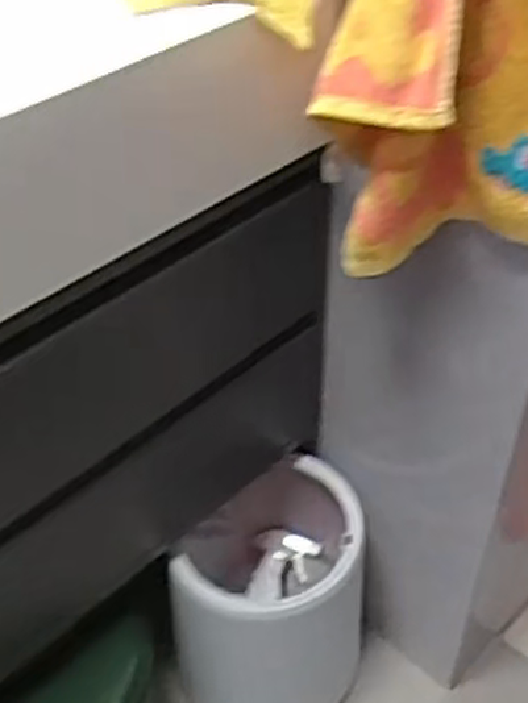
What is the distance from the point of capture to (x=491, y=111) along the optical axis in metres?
0.689

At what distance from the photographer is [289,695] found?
121.5 cm

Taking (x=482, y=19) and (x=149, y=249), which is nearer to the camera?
(x=482, y=19)

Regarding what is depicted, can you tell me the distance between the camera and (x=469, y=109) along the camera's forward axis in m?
0.696

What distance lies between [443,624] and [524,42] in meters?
0.791

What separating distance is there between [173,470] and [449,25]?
64.3 cm

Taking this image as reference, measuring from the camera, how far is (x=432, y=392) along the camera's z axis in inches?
40.37

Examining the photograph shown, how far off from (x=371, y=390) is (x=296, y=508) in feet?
0.922

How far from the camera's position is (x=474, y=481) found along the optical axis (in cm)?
108.7

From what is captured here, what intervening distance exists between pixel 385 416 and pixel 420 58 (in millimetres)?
504

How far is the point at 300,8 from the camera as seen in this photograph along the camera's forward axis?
2.382 ft

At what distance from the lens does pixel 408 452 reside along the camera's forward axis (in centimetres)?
108.7

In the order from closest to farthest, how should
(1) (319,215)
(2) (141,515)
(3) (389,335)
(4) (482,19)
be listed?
(4) (482,19) < (1) (319,215) < (3) (389,335) < (2) (141,515)

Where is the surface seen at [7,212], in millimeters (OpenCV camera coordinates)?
(-166, -90, 654)

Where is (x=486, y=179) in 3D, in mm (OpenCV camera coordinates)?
(168, -130, 719)

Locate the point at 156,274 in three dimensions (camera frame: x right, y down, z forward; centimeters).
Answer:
(-8.7, -6.3, 80.3)

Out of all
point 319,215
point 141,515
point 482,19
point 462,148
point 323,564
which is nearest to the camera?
point 482,19

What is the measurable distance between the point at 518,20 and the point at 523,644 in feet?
2.988

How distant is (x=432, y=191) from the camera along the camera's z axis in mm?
742

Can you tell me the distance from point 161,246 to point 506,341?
37.9 centimetres

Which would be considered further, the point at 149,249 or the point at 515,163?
the point at 149,249

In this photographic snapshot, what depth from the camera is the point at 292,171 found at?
82.2 cm
